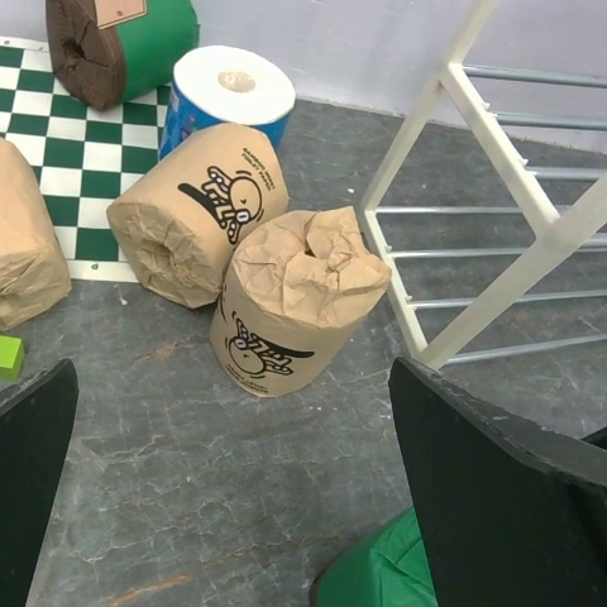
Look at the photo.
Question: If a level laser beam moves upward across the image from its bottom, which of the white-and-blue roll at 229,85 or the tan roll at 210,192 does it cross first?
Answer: The tan roll.

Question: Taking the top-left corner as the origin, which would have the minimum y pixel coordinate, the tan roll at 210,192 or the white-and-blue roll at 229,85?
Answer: The white-and-blue roll.

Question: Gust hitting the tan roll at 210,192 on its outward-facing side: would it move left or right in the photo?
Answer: Right.

